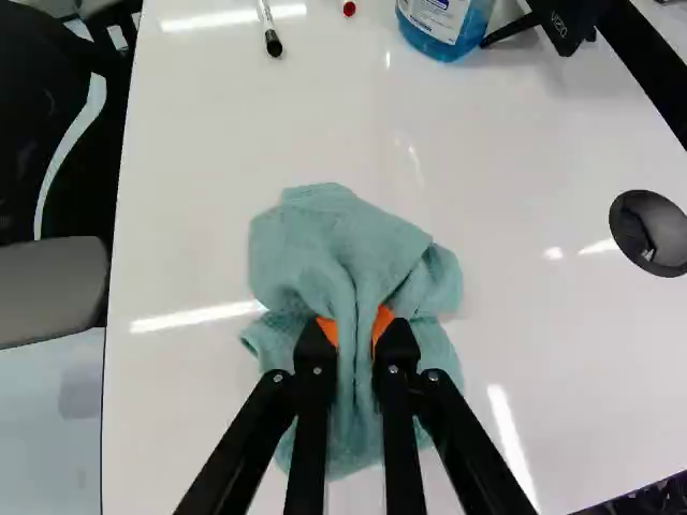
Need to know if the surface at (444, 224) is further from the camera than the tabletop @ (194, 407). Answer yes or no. yes
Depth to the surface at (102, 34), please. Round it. Its depth is about 48 cm.
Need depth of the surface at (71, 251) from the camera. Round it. That's 23 cm.
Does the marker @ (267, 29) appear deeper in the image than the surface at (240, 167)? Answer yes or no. yes
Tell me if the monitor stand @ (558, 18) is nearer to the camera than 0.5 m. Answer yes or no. yes
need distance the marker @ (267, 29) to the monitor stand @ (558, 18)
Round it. 32 cm
